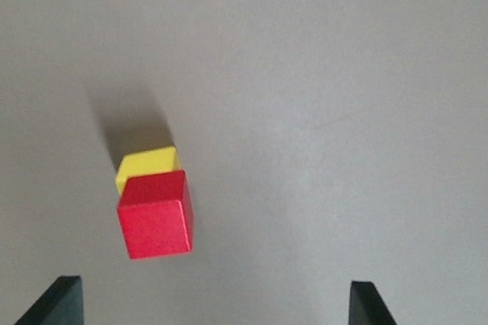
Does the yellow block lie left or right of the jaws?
Left for the yellow block.
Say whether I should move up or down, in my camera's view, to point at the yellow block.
Move up in the image.
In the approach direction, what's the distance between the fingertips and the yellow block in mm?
236 mm more.
